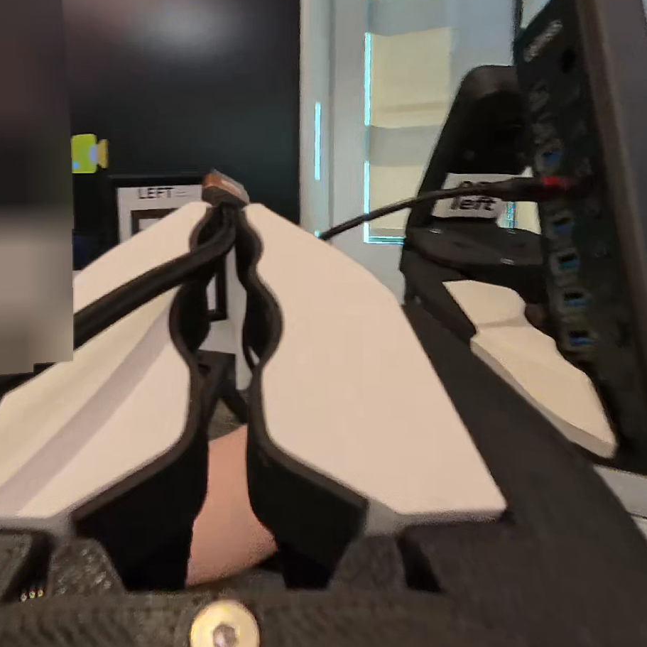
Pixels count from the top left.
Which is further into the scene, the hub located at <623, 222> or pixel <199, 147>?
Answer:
Pixel <199, 147>.
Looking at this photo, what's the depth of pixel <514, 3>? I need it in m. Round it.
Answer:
About 2.70 m.
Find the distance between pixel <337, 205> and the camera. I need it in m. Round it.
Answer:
About 3.09 m.
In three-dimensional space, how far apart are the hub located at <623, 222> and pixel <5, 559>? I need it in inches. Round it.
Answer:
About 8 in.
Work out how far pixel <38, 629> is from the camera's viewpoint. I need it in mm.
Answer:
About 52 mm.
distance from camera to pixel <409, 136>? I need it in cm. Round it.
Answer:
About 296 cm.
